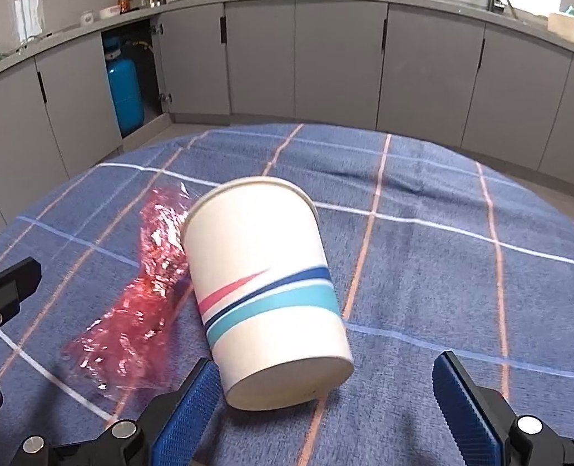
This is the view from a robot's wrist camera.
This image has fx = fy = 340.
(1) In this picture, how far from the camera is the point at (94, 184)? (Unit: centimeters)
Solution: 28
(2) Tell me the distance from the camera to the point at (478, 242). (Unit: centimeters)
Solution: 21
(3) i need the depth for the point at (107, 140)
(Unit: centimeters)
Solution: 159
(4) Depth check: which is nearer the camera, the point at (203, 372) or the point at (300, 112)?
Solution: point at (203, 372)
